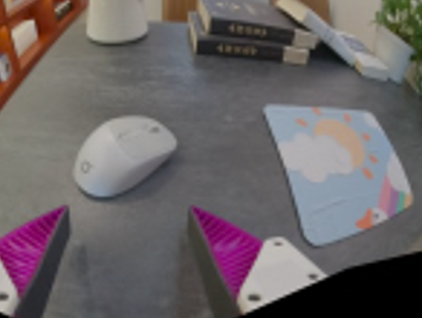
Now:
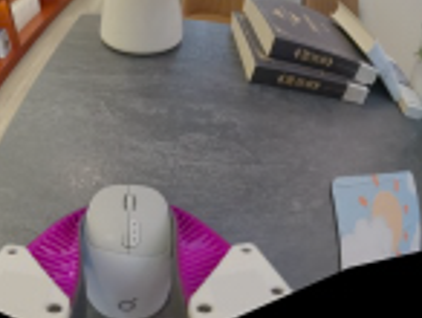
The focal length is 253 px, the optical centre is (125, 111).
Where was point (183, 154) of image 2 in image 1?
[140, 92]
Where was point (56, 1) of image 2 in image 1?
[52, 29]
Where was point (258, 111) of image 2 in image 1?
[200, 69]
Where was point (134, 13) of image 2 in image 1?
[108, 13]
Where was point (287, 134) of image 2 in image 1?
[223, 80]
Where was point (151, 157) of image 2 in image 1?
[118, 94]
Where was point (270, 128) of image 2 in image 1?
[208, 78]
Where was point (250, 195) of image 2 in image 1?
[188, 111]
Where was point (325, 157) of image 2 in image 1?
[258, 94]
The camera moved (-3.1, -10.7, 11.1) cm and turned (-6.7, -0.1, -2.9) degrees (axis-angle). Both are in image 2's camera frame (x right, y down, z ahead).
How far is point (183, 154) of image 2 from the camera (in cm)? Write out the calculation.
In image 1: (140, 92)
Lens distortion: small
With the camera's turn undone = (140, 92) rotated by (6.7, 0.1, 2.9) degrees = (142, 63)
Disparity in y = 63 - 154 = -91 px
Pixels from centre = 63 - 111 = -48 px
Depth = (focal length * move down - pixels from centre * move ahead) / disparity = (253 * (-10.7) - (-48) * 11.1) / (-91) = (-2707.1 - (-532.8)) / (-91) = -2174.3 / (-91) = 23.9 cm
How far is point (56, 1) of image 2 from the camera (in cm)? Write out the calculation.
In image 1: (52, 29)
Lens distortion: too large to triangulate
Depth by eye: about 213.7 cm
